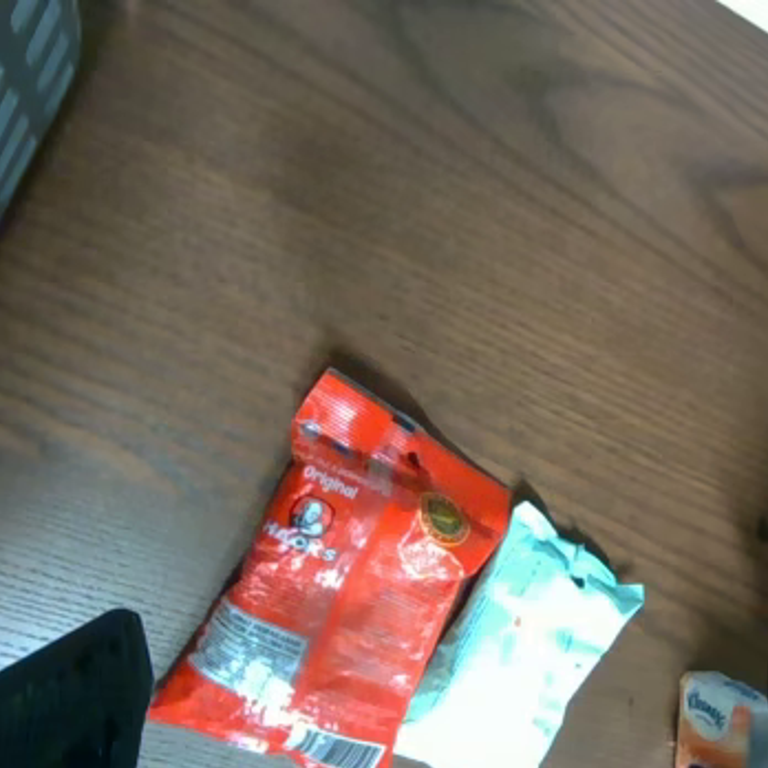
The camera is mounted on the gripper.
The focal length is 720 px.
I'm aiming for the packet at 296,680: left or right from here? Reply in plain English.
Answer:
It's left for the packet at 296,680.
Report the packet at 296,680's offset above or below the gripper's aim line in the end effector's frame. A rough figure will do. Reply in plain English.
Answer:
It's 164 millimeters down in the gripper's frame.
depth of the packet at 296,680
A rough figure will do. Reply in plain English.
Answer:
I'd say 297 millimeters.
